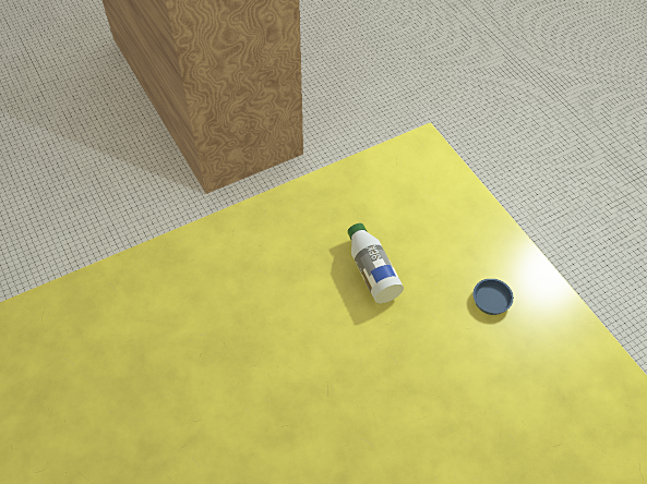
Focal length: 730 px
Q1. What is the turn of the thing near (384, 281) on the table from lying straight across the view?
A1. 68 deg

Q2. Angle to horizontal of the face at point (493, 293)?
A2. 0 deg

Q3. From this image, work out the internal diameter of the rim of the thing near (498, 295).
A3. 5.7 centimetres

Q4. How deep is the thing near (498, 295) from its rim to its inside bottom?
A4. 1.1 centimetres

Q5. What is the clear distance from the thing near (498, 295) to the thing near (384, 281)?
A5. 11.0 centimetres

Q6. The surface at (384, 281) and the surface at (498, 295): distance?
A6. 18.9 centimetres

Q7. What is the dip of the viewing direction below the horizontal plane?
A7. 55 deg

